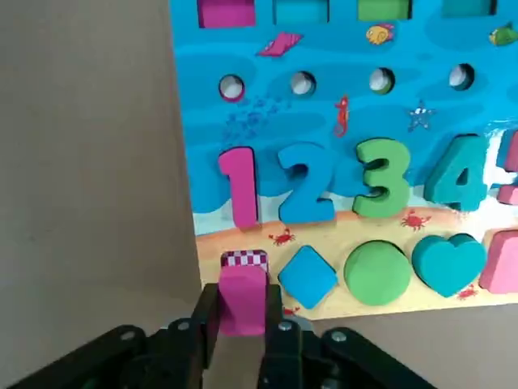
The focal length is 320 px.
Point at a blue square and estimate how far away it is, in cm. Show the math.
Pixel: (308, 277)
Endpoints: (291, 295), (324, 260)
Size in pixels = √((324 - 291)² + (295 - 260)²) = 48 px
True size ≈ 2.5 cm
Depth = focal length × true size / size in pixels = 320 × 2.5 / 48 = 16.7 cm
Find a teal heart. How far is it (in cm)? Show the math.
Pixel: (447, 265)
Endpoints: (424, 237), (472, 281)
Size in pixels = √((472 - 424)² + (281 - 237)²) = 65 px
True size ≈ 3.7 cm
Depth = focal length × true size / size in pixels = 320 × 3.7 / 65 = 18.2 cm
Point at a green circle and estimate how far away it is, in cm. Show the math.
Pixel: (376, 269)
Endpoints: (354, 296), (400, 250)
Size in pixels = √((400 - 354)² + (296 - 250)²) = 65 px
True size ≈ 3.5 cm
Depth = focal length × true size / size in pixels = 320 × 3.5 / 65 = 17.2 cm
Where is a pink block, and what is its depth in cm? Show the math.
Pixel: (244, 284)
Endpoints: (242, 266), (242, 335)
Size in pixels = 335 - 266 = 69 px
True size ≈ 3.4 cm
Depth = focal length × true size / size in pixels = 320 × 3.4 / 69 = 15.8 cm
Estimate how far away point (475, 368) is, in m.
0.197
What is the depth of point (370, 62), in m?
0.146
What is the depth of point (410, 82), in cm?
14.9
